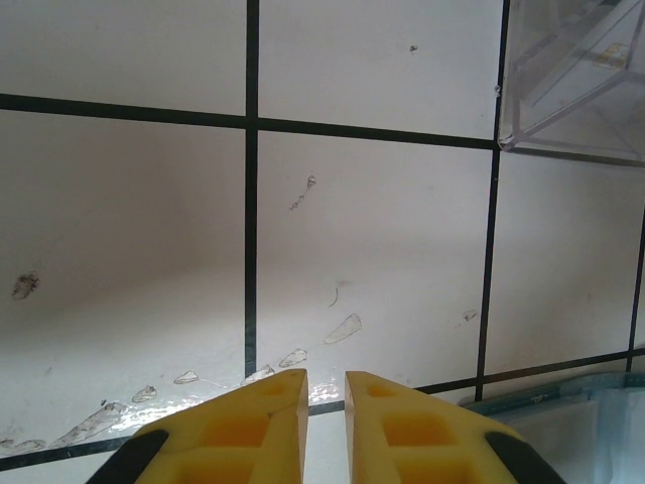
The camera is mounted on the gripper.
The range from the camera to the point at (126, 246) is 0.117 m.
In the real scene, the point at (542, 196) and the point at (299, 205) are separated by 0.111 m, point to point.
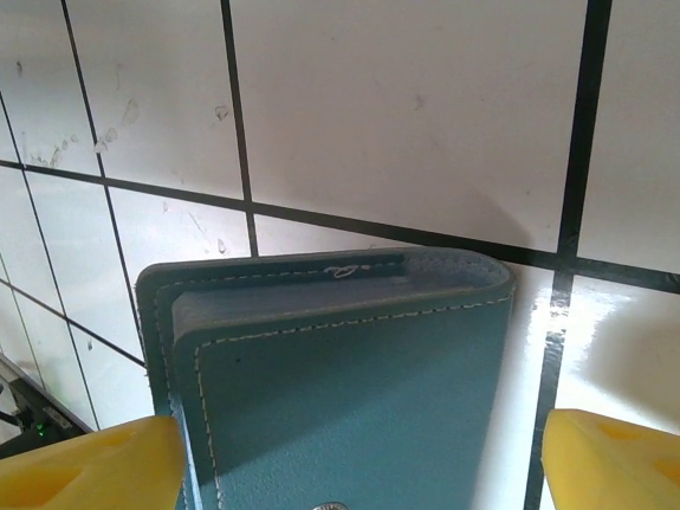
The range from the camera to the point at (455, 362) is 0.099 m.
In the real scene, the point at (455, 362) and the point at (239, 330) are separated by 0.048 m, point to point.
